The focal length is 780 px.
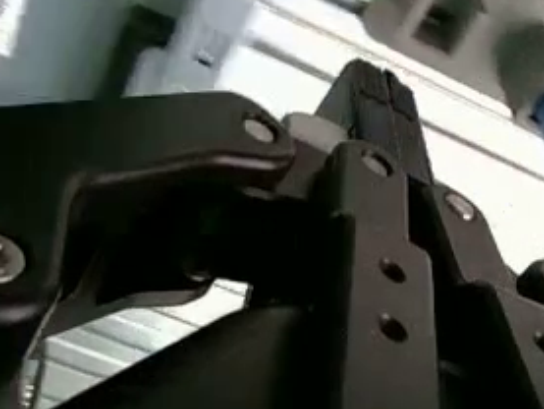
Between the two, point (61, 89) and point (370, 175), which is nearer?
point (370, 175)

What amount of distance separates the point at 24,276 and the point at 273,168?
0.046 meters

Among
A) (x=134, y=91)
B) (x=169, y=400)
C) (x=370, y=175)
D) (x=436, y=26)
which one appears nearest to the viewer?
(x=169, y=400)

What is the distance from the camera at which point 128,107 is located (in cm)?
10.4

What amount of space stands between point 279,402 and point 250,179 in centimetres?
3.8

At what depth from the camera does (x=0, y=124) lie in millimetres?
90

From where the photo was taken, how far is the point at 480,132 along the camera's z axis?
0.412m

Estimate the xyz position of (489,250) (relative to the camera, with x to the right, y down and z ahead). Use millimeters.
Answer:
(34, 7, 119)

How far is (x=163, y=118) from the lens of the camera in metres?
0.106

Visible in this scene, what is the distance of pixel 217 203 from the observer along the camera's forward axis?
0.361 ft

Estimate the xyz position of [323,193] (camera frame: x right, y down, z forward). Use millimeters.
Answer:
(8, -2, 114)

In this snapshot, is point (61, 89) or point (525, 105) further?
point (525, 105)

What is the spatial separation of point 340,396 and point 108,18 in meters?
0.172

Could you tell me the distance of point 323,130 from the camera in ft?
0.453

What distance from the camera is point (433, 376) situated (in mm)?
80

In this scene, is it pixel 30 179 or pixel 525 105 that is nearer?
pixel 30 179

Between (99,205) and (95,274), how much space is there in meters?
0.013

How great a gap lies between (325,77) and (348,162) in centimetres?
28.9

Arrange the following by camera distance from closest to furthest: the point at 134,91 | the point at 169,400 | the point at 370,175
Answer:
the point at 169,400 < the point at 370,175 < the point at 134,91

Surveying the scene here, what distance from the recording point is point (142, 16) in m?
0.215

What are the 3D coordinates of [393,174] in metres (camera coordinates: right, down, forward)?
(0.020, -0.005, 0.123)

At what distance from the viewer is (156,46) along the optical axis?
21.3 cm

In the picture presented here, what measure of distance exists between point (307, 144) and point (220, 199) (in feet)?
0.082
